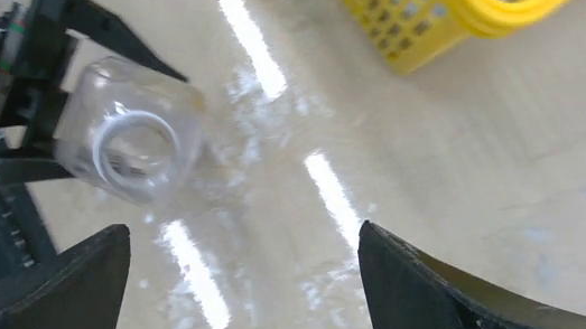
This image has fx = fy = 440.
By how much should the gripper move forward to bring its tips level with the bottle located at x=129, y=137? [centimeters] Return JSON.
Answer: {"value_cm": 7}
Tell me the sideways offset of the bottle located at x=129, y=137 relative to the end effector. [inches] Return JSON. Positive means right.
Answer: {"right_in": -2}
